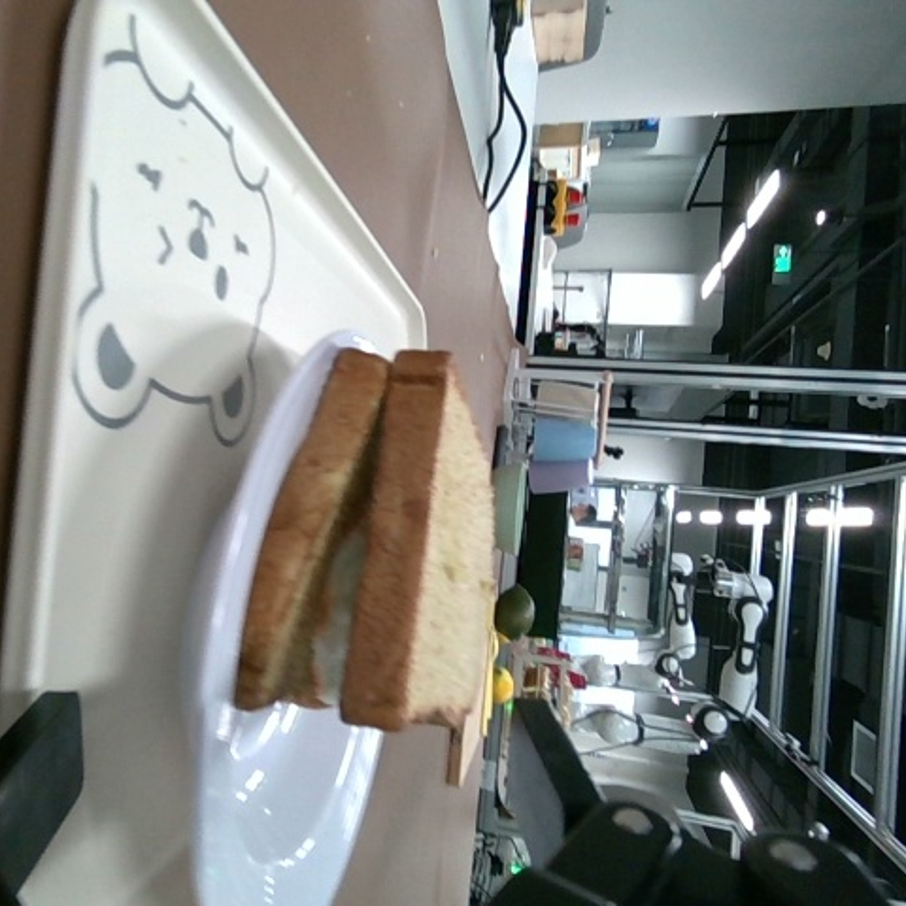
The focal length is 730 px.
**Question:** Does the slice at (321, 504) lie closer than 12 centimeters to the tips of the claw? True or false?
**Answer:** true

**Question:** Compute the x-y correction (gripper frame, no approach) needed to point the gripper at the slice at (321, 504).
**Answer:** right: 0.1 inches and up: 1.7 inches

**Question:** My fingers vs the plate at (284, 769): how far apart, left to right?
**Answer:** left: 0.6 inches

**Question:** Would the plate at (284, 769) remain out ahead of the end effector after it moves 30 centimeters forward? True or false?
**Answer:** false

